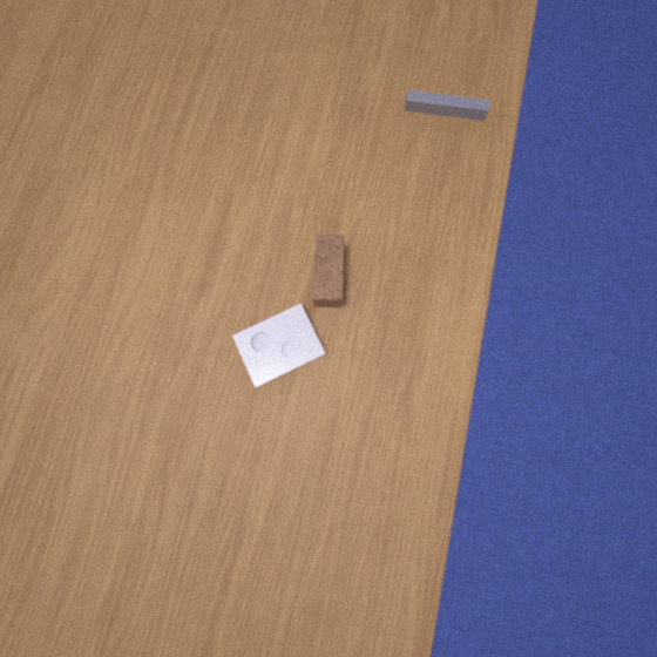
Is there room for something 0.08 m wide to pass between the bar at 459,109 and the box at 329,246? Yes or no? yes
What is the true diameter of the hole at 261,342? 0.02 m
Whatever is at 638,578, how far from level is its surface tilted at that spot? 0°
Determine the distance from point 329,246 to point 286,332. 0.08 m
